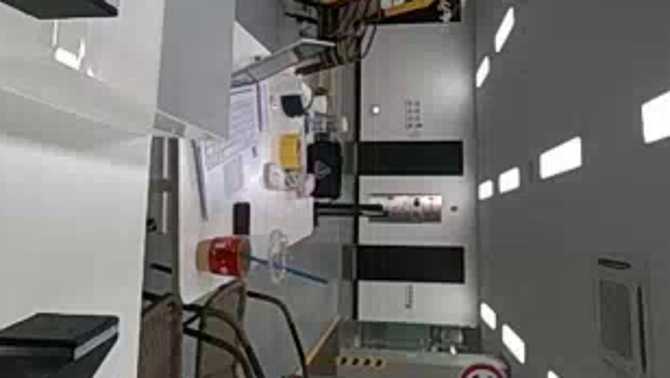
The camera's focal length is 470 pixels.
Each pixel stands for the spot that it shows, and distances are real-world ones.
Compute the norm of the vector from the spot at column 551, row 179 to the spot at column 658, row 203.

6.6 feet.

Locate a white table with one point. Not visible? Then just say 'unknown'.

column 288, row 216

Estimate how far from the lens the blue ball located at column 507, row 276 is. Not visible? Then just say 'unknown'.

unknown

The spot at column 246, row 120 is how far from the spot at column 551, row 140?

15.3 feet.

